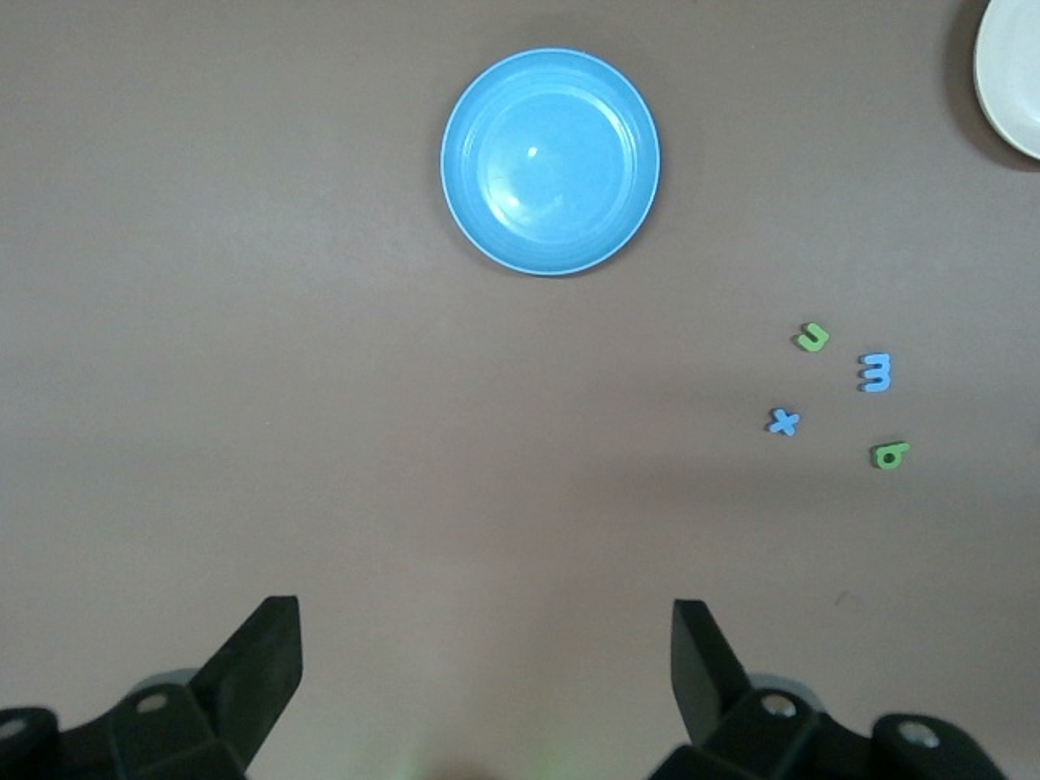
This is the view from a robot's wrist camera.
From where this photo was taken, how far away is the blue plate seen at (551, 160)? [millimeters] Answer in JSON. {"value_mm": 591}
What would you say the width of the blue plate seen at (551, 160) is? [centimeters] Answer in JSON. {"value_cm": 20.1}
